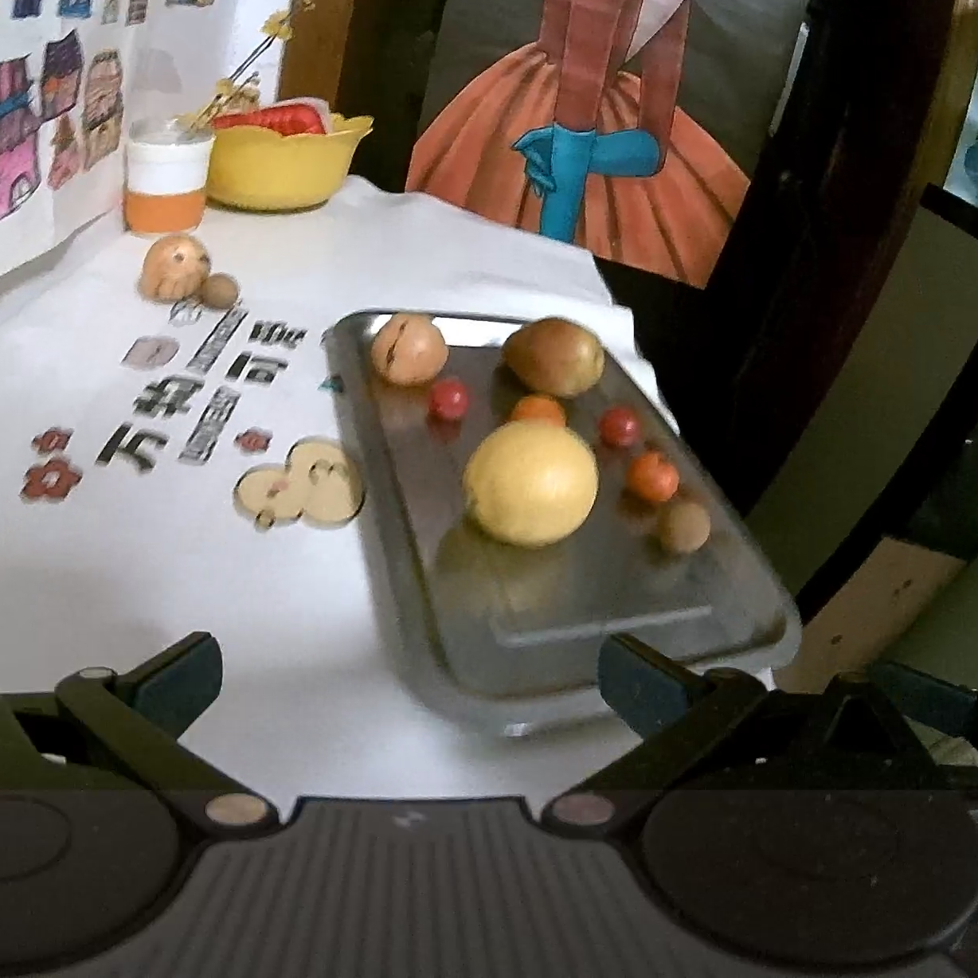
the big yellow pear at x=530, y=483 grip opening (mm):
62
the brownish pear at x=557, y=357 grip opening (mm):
58
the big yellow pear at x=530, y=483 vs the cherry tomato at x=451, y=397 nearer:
big yellow pear
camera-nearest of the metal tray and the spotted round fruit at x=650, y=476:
metal tray
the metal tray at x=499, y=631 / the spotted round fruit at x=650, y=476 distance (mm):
136
